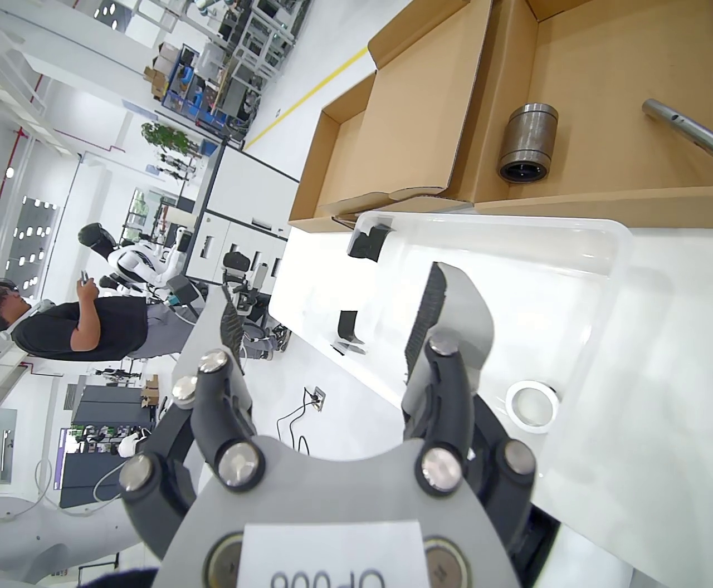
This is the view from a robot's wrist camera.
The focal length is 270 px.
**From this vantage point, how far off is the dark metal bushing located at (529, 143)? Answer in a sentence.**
The depth of the dark metal bushing located at (529, 143) is 0.28 meters.

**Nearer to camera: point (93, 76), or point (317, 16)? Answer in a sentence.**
Out of point (93, 76) and point (317, 16), closest to the camera is point (317, 16).

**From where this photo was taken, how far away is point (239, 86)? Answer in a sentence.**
Measured from the camera, point (239, 86) is 4.64 meters away.

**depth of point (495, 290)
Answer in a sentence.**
From the lens, point (495, 290) is about 0.32 meters away.

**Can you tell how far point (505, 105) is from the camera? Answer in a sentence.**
Point (505, 105) is at a depth of 0.31 meters.

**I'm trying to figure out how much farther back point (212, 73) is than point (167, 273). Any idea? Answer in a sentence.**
Compared with point (167, 273), point (212, 73) is farther from the lens by 2.63 meters.

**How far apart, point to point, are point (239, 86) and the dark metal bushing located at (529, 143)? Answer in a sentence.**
As the crow flies, point (239, 86) to the dark metal bushing located at (529, 143) is 5.91 meters.

